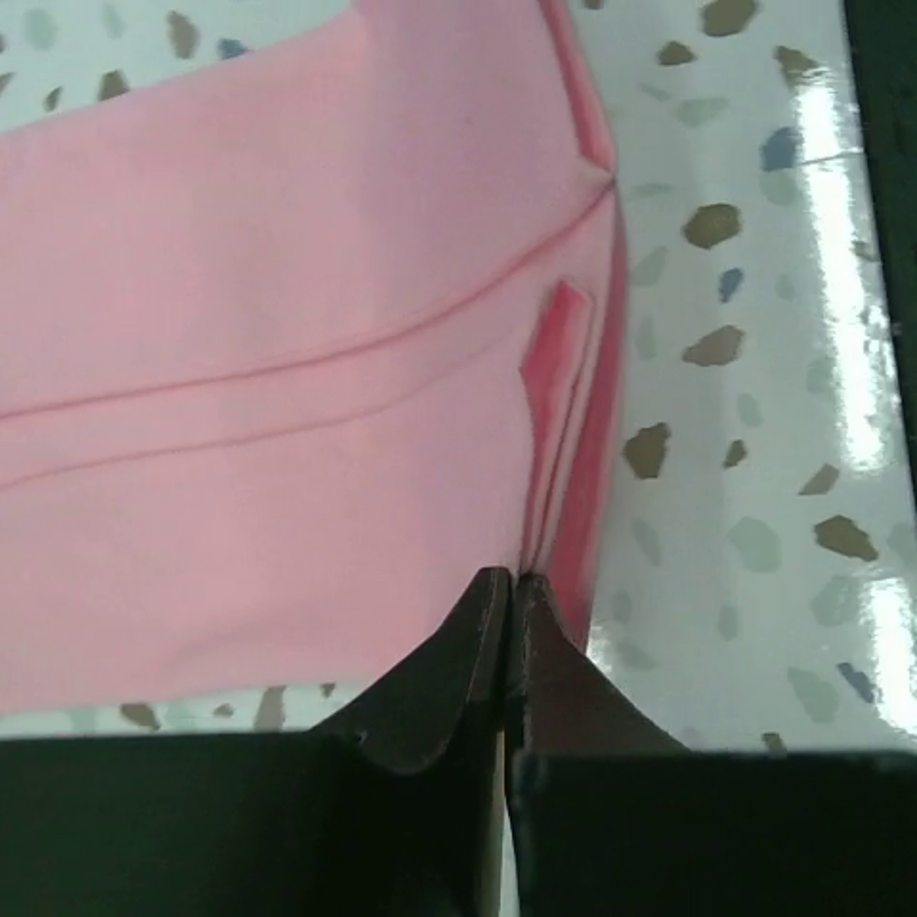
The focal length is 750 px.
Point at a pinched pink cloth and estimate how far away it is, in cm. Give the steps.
Location: (277, 310)
Edges: (241, 57), (294, 681)
Apparent span = √((294 - 241)² + (681 - 57)²) = 626 px
Physical span ≈ 24.0 cm
Distance from the camera = focal length · physical span / apparent span = 750 · 24.0 / 626 = 28.8 cm
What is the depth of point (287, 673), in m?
0.279
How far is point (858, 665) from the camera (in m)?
0.235
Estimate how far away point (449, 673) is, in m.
0.092
